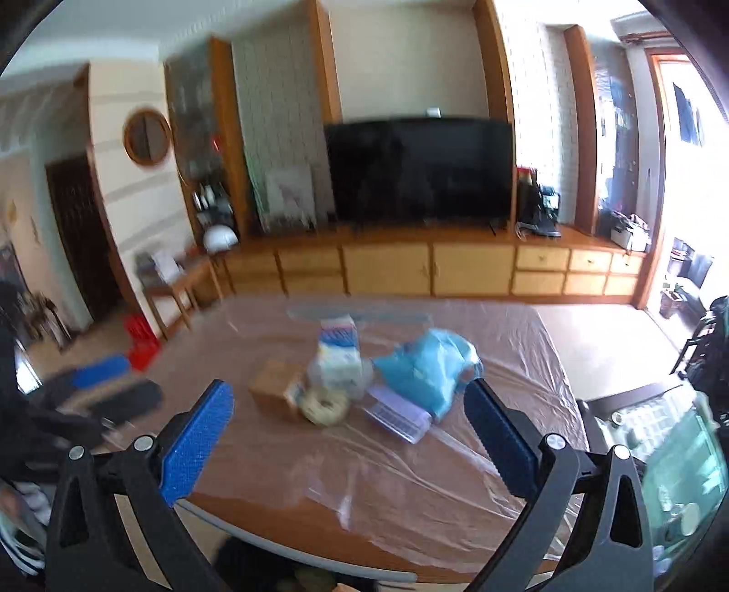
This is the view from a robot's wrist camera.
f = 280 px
Query: What depth does the camera see pixel 319,285 at? Reply in plain English.
Result: It's about 196 cm away.
Query: Pixel 318,157 — depth? Reply in plain English.
Result: Maybe 195 cm.
Query: For this image, determine the depth of pixel 189,142. Reply in plain English.
Result: 179 cm.
